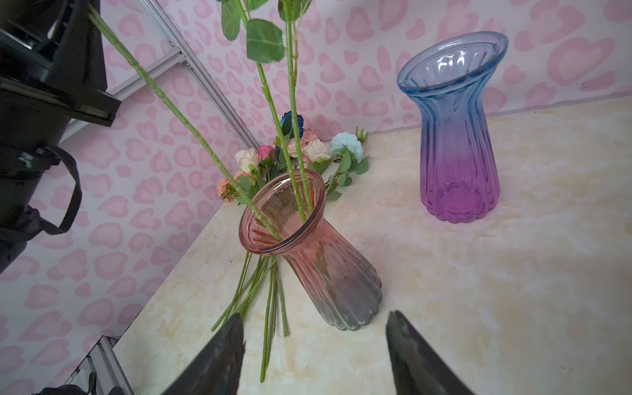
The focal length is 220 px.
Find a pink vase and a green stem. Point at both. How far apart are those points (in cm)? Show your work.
Pink vase: at (341, 281), depth ≈ 26.1 cm
Green stem: at (95, 18), depth ≈ 17.1 cm
Gap in the image plane ≈ 30.0 cm
Depth gap = 26.1 - 17.1 = 9.0 cm
Total distance = sqrt(gap in the image plane^2 + depth gap^2) = sqrt(30.0^2 + 9.0^2) = 31.3 cm
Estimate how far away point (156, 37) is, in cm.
67.5
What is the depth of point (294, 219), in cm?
26.1
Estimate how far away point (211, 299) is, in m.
0.50
